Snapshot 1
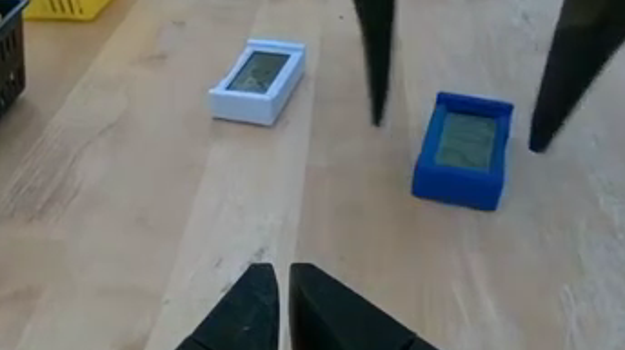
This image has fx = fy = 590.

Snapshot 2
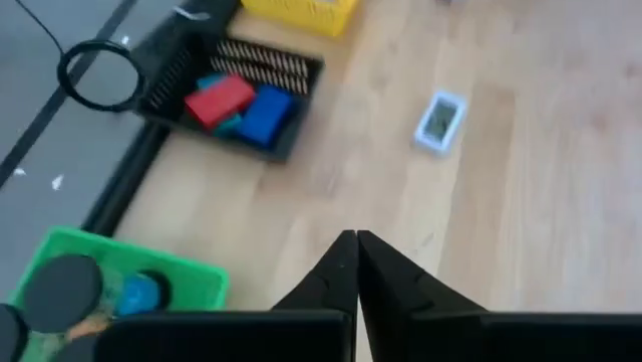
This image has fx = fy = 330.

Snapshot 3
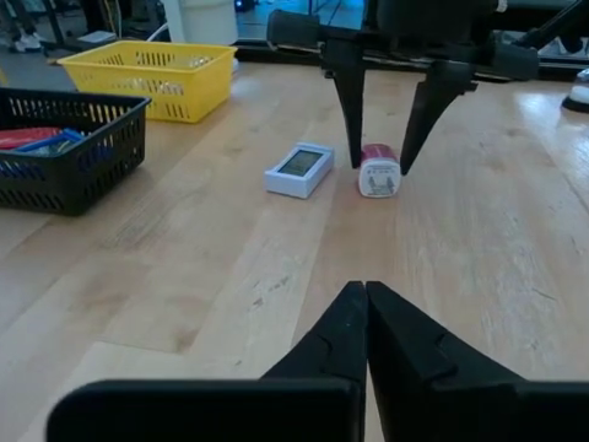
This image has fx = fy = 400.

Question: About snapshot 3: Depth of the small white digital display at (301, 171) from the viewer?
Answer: About 31.0 cm.

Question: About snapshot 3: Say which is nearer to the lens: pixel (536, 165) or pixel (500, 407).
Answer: Pixel (500, 407), I think.

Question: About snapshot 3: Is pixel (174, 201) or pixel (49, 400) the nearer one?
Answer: Closer: pixel (49, 400)

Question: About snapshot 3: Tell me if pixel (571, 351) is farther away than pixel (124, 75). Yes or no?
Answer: no

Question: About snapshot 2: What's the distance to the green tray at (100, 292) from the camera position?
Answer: Roughly 19.8 cm.

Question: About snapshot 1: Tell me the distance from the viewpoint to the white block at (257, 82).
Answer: I'd say 30.9 cm.

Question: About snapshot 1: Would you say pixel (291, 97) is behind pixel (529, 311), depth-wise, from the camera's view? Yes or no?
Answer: yes

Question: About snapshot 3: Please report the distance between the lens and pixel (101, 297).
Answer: It's roughly 22.2 cm from the lens.

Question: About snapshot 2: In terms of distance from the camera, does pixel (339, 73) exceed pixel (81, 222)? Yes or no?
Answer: yes

